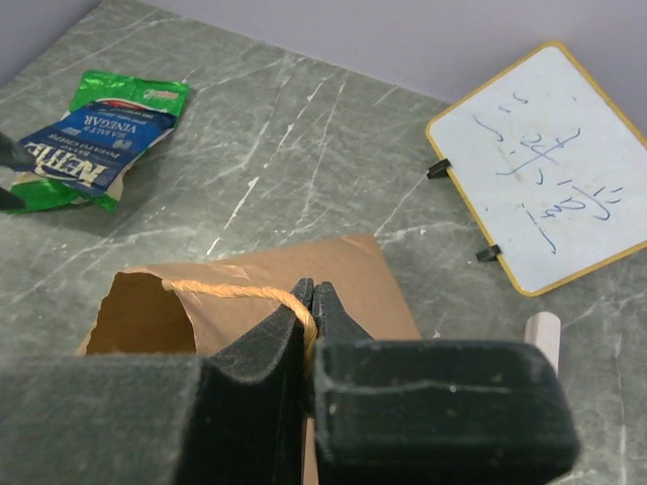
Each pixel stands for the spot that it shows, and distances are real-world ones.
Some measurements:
Query: Determine the distance from the point at column 307, row 117 to the point at column 60, row 81.
Result: It comes to 451 millimetres.
Query: how far away is the point at column 10, row 259 from the camera in this shot
Result: Its depth is about 547 millimetres.
Query: Of the two, the point at column 366, row 199 and the point at column 60, row 81, which one is farther back?
Result: Probably the point at column 60, row 81.
Query: Compare the point at column 486, row 384 with the point at column 307, row 117: which one is closer to the camera?
Result: Going with the point at column 486, row 384.
Query: Judging from the image, how far is the point at column 10, row 259 from the point at column 366, row 199?
Result: It's about 508 millimetres.
Query: Depth of the point at column 588, row 203 from the viewer?
Result: It's roughly 483 millimetres from the lens.
Query: What's the range from the camera to the point at column 251, row 20?
Result: 721 millimetres from the camera.
